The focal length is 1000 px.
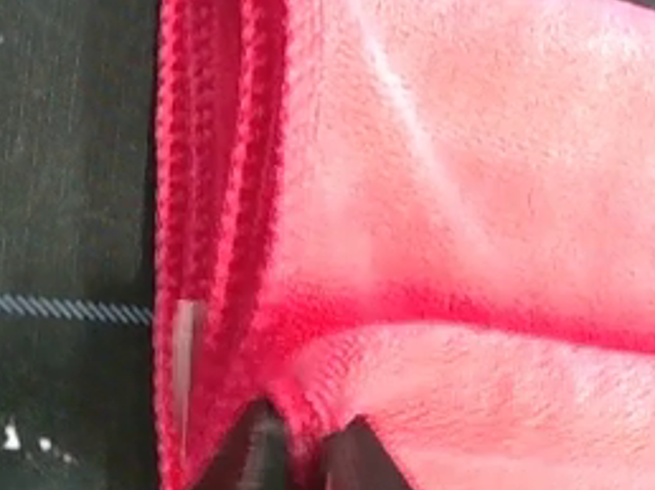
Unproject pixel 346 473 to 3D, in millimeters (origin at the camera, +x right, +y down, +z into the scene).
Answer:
(2, 27, 116)

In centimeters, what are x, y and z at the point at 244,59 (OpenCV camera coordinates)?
(-1.3, -2.9, 16.0)

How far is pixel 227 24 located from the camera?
0.168 metres

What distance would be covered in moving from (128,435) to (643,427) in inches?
3.77

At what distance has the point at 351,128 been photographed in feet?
0.558

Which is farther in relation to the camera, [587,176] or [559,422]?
[587,176]

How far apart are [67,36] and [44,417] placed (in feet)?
0.212

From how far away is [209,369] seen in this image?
0.164m

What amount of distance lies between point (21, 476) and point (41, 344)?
2.2 centimetres

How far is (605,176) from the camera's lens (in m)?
0.214

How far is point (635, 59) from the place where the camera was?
21.2cm

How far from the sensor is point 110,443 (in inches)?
6.83

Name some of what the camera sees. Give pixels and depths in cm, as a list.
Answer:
- towel (630, 260): 22.1 cm

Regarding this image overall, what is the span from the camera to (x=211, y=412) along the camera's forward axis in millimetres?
164

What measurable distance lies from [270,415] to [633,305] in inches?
4.41

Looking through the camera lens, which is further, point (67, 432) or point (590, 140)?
point (590, 140)

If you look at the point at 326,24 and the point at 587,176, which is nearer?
the point at 326,24

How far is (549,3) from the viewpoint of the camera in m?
0.198
